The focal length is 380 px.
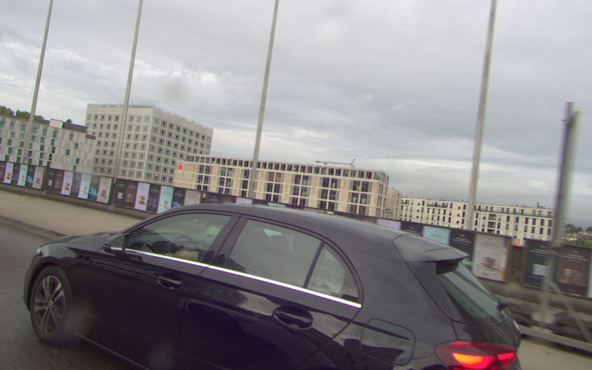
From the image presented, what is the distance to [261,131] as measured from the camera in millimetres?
11095

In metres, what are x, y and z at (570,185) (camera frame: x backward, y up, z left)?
(-4.52, -0.01, -3.19)

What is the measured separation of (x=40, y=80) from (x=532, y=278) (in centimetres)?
1902

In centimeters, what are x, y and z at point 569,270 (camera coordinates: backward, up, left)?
(-722, -154, -510)

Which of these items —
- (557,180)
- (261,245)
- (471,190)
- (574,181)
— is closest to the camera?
(261,245)

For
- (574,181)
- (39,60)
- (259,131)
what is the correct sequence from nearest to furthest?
(574,181)
(259,131)
(39,60)

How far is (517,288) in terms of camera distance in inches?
299

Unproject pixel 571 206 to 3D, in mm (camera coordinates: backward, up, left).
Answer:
(-4533, -244, -3219)

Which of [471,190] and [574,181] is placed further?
[471,190]

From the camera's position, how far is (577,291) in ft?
23.3

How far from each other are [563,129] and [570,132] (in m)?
0.30

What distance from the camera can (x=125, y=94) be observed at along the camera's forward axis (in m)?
13.6

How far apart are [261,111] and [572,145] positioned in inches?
300

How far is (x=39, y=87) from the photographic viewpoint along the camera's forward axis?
1632 cm

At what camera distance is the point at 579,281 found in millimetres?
7137

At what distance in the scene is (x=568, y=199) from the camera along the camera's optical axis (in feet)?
14.7

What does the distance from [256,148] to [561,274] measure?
766cm

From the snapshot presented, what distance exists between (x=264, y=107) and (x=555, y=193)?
7.84m

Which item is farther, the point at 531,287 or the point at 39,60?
the point at 39,60

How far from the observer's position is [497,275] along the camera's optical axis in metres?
7.72

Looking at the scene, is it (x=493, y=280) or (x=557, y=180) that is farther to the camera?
(x=493, y=280)

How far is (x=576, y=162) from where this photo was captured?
456cm

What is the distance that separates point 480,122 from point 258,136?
18.8 feet
